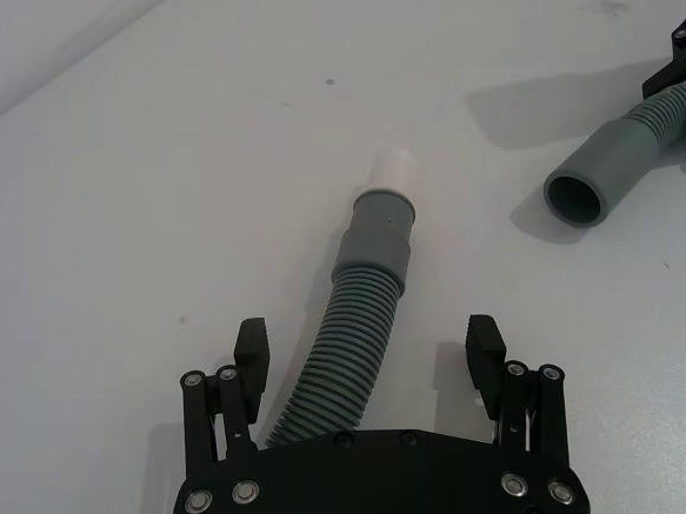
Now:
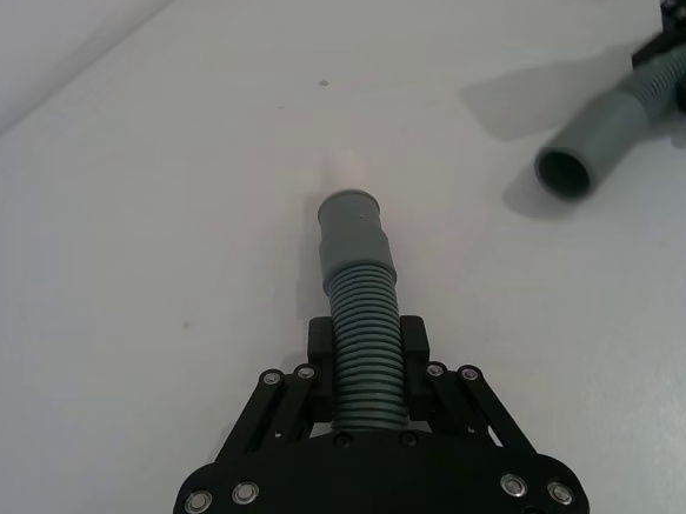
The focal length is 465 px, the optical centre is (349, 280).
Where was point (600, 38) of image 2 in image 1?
[611, 59]
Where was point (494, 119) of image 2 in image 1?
[506, 133]
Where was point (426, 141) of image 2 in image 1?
[438, 152]
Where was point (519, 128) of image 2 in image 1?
[529, 144]
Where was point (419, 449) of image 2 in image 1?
on the gripper
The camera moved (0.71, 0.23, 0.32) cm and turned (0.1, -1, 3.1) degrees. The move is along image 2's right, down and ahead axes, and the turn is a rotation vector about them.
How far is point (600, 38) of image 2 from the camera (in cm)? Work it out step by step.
Same point in image 1: (611, 59)
Lens distortion: small
With the camera's turn undone = (611, 59) rotated by (-0.1, 1, -3.1) degrees = (609, 44)
Disparity in x = 609 − 600 = 9 px, too small to triangulate
Estimated depth ≈ 29.2 cm
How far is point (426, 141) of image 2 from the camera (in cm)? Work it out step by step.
Same point in image 1: (438, 152)
Lens distortion: small
With the camera's turn undone = (438, 152) rotated by (-0.1, 1, -3.1) degrees = (439, 148)
Disparity in x = 439 − 426 = 13 px
Pixels from centre = 439 − 349 = 90 px
Depth = (focal length × move right − pixels from centre × move ahead) / disparity = (465 × 0.71 − 90 × 0.32) / 13 = (330.15 − 28.8) / 13 = 301.35 / 13 = 23.2 cm
